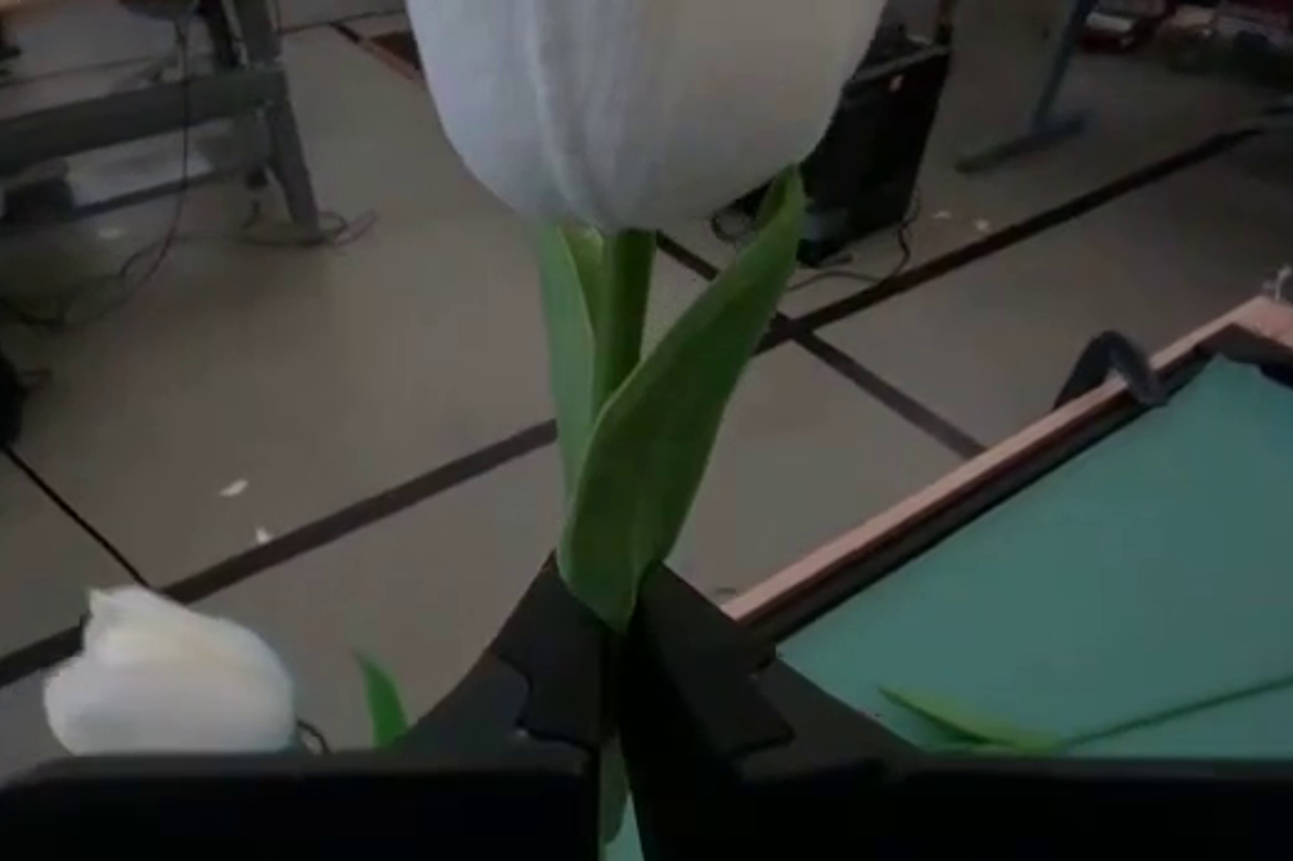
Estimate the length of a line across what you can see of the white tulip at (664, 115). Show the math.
True size ≈ 3.9 cm
Opposite edges: (441, 115), (831, 115)
Size in the image = 831 - 441 = 390 px
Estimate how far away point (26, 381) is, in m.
2.196
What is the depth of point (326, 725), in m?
1.444
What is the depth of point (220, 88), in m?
2.372
